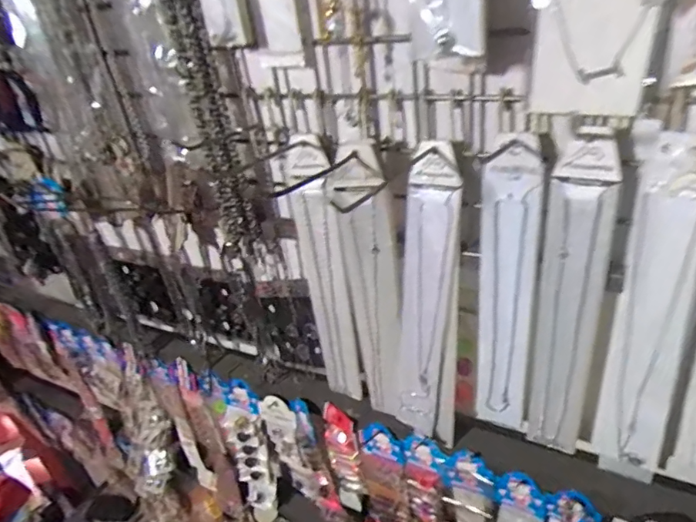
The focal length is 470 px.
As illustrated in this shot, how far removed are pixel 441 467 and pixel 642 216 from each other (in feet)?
1.008

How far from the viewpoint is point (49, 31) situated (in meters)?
0.403

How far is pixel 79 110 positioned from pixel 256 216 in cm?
21.9

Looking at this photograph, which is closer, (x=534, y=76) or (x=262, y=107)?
(x=534, y=76)

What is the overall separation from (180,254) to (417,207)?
305mm

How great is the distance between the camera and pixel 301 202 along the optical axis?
42.9 centimetres

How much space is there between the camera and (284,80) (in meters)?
0.389

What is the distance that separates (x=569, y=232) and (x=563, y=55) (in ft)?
0.366

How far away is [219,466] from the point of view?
2.347ft

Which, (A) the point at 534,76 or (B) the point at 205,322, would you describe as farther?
(B) the point at 205,322

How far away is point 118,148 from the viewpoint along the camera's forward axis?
50.6 cm

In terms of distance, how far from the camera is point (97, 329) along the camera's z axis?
0.726 m

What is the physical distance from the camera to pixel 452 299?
383 millimetres

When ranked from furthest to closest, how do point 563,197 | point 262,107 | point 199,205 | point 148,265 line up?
point 148,265
point 199,205
point 262,107
point 563,197

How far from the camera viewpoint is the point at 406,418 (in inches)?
17.91

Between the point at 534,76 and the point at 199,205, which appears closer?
the point at 534,76

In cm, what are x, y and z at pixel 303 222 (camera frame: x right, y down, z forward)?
(-3.9, -3.4, 43.4)

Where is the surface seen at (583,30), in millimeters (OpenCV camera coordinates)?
(130, -128, 250)

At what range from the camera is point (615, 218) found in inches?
11.34

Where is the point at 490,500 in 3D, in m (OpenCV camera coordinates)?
(0.138, 0.232, 0.445)

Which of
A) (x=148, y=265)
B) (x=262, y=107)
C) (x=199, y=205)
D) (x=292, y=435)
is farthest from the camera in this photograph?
(x=148, y=265)

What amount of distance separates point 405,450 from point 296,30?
1.298 ft

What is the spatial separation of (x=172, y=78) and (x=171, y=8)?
0.058 metres
